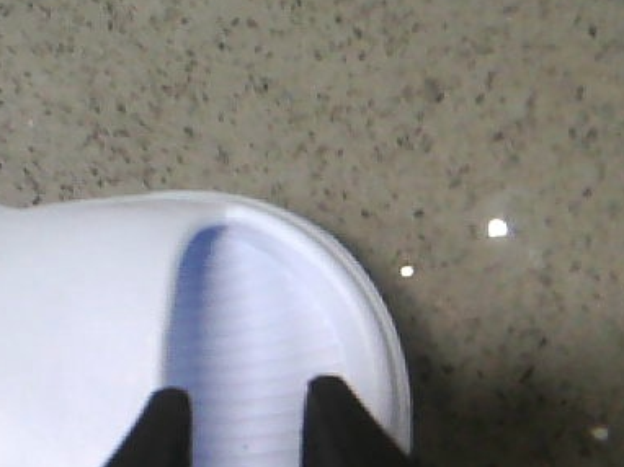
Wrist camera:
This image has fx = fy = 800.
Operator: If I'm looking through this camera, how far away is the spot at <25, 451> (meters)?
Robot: 0.158
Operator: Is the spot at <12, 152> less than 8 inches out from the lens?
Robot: No.
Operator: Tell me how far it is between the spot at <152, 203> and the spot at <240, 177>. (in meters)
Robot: 0.038
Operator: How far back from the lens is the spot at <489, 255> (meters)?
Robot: 0.202
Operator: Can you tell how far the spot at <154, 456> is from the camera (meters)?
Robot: 0.089
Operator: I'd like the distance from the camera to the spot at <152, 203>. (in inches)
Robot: 7.8
